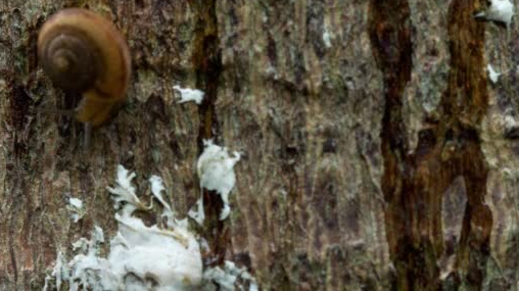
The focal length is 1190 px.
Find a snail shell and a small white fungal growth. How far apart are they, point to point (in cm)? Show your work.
Snail shell: pixel (86, 60), depth ≈ 16.1 cm
Small white fungal growth: pixel (216, 176), depth ≈ 16.3 cm
Difference in the image plane ≈ 2.4 cm
Depth difference = 16.3 − 16.1 = 0.2 cm
Straight-line distance = √(difference in the image plane² + depth difference²) = √(2.4² + 0.2²) = 2.4 cm
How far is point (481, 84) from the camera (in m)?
0.162
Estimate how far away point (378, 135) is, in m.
0.161
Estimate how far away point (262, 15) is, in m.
0.160
